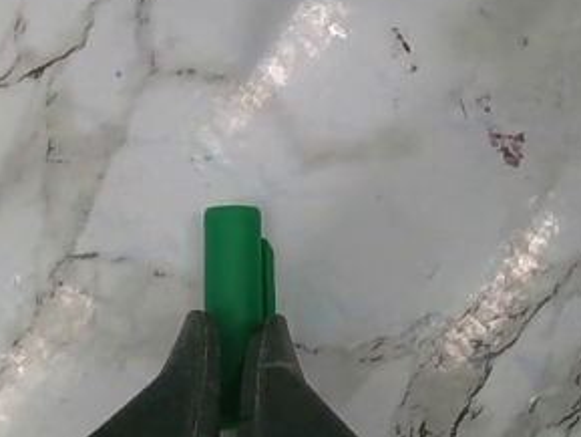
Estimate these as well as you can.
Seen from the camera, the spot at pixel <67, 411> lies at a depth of 15.2 cm.
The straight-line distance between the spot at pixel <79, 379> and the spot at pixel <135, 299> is 1.9 cm.
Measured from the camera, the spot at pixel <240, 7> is 16.3 cm away.
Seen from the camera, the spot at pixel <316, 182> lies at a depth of 16.1 cm.
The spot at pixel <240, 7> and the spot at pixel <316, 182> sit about 3.9 cm from each other.
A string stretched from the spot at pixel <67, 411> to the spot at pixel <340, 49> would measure 9.1 cm.
